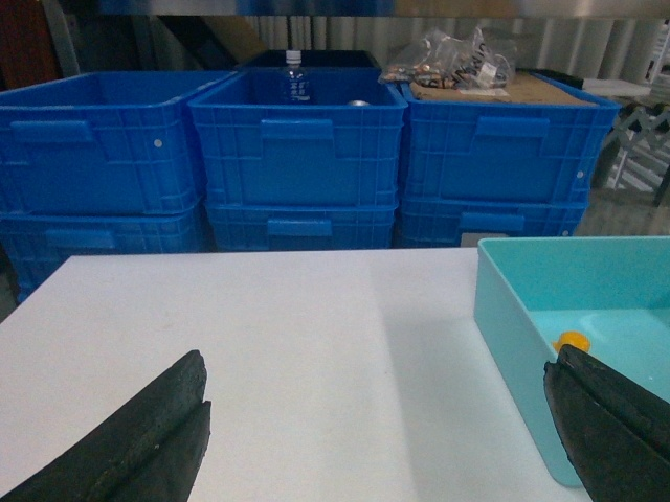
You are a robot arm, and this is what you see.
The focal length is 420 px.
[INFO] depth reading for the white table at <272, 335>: 19 inches
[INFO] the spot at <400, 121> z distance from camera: 24 inches
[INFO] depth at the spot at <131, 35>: 44 inches
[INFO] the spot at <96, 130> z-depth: 22 inches
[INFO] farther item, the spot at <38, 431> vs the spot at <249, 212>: the spot at <249, 212>
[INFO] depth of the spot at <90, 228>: 25 inches
